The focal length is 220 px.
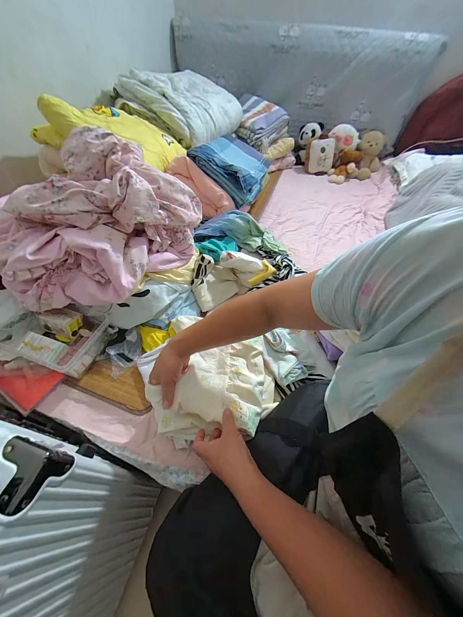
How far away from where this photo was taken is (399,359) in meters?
0.209

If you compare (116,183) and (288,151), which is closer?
(116,183)

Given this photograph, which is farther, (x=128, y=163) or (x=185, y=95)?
(x=185, y=95)

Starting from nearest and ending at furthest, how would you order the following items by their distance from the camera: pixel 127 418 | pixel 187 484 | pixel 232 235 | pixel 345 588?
pixel 345 588 → pixel 187 484 → pixel 127 418 → pixel 232 235

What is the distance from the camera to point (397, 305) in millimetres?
204

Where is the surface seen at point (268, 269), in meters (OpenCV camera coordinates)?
(0.118, -0.124, 0.703)

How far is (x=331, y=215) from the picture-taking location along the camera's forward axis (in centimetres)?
111.2

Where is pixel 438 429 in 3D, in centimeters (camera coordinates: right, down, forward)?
(16.3, 9.6, 17.4)

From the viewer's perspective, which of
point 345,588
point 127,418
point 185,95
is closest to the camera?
point 345,588

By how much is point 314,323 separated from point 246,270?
1.389ft

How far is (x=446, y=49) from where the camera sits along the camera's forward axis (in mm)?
1250

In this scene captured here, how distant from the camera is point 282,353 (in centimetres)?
55.3

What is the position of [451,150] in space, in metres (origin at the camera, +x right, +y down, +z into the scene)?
(1.177, -0.844, 1.173)

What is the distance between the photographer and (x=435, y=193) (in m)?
0.823

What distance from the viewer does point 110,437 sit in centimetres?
47.8

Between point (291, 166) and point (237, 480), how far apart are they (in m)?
1.720

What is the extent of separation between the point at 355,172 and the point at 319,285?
1.581 meters

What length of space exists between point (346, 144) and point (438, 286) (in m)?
1.719

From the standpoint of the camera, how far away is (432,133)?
4.437 feet

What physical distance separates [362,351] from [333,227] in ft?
3.132

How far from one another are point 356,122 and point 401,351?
1.844 metres

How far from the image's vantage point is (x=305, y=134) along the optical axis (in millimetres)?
1444

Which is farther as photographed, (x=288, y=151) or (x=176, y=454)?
(x=288, y=151)
